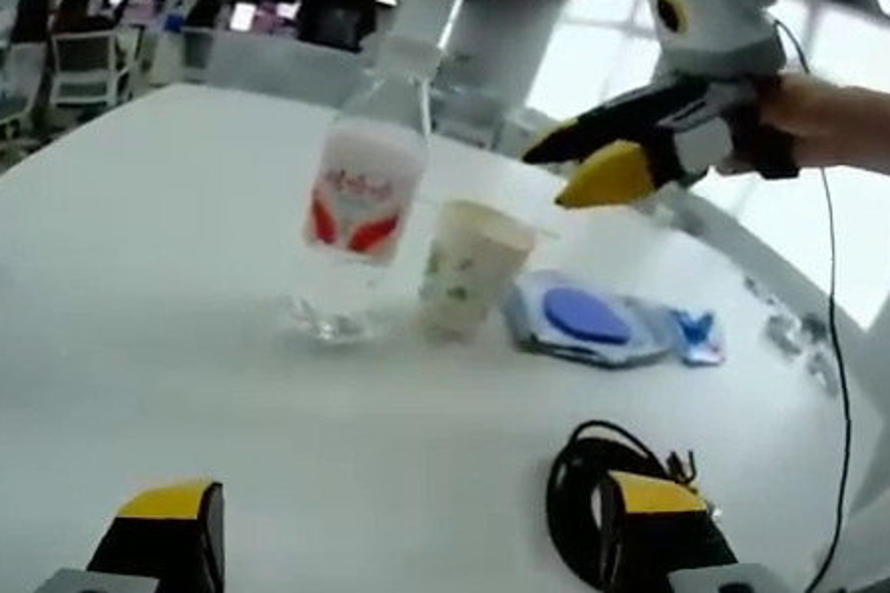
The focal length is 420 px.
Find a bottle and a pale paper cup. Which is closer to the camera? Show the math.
Bottle: at (377, 142), depth ≈ 18.9 cm
Pale paper cup: at (482, 247), depth ≈ 25.5 cm
Depths: 18.9 < 25.5
Closer to the camera: bottle
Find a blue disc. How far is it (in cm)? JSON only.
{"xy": [580, 313], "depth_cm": 37.5}
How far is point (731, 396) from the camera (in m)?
0.370
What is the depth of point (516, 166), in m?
1.071
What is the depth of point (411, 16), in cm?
462.6
